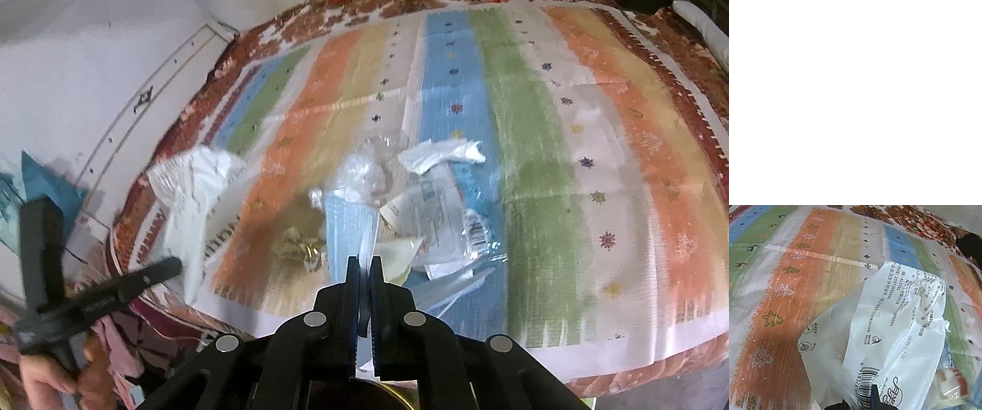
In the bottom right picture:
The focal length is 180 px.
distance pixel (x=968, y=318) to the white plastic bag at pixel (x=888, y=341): 542 millimetres
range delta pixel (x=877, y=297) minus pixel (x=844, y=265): -373 millimetres
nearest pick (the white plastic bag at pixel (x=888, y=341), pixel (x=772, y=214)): the white plastic bag at pixel (x=888, y=341)
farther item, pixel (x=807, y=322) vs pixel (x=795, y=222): pixel (x=795, y=222)
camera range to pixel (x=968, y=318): 530 millimetres
